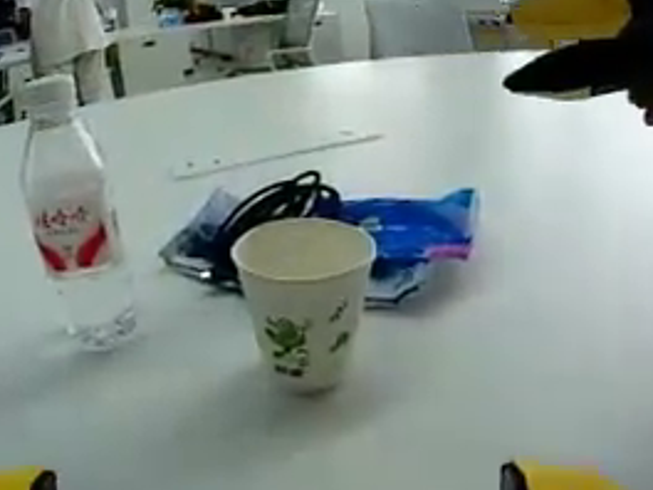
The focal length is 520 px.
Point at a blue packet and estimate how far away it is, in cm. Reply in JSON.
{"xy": [411, 233], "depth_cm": 38.7}
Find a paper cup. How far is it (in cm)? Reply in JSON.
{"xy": [303, 303], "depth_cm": 25.1}
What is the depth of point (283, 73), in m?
1.197
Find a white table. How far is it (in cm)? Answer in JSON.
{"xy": [584, 322], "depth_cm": 31.6}
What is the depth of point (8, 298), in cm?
39.6
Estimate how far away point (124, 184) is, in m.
0.604
